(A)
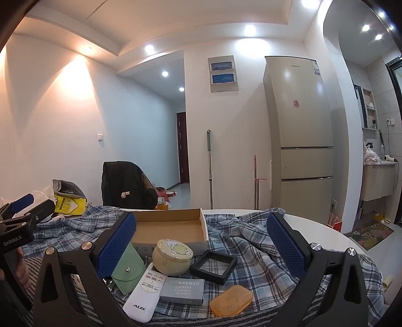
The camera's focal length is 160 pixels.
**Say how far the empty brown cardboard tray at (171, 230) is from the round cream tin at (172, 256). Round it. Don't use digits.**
eight inches

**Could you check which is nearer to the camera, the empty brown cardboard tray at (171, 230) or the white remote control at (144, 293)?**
the white remote control

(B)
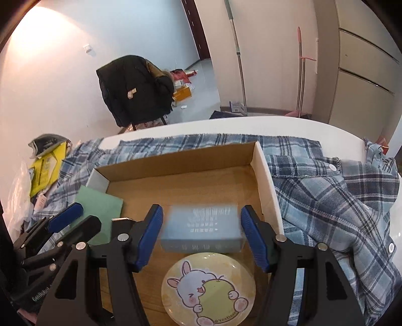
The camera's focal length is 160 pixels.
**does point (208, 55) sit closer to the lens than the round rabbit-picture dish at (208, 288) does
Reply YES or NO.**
NO

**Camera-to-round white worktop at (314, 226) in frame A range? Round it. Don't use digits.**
thirteen inches

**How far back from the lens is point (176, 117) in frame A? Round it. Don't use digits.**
one hundred eighty inches

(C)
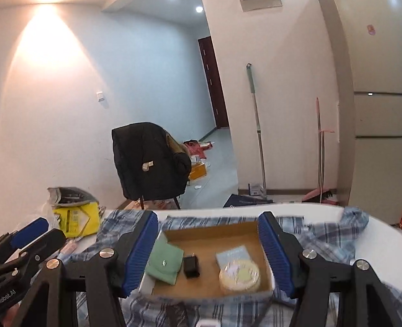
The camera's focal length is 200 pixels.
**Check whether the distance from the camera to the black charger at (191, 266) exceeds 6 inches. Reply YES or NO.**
YES

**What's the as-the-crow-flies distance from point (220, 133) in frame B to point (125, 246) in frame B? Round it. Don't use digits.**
nine inches

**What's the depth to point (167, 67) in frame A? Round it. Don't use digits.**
eighty-nine inches

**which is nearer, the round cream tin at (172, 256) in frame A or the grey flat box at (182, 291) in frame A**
the grey flat box

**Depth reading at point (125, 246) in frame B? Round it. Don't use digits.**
three inches

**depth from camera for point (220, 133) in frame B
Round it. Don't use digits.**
ten inches

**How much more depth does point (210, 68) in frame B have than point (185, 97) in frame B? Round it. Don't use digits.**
thirty-one inches

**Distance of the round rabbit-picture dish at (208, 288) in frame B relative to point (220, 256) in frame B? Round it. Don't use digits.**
one inch

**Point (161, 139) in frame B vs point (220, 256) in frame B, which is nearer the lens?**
point (220, 256) in frame B

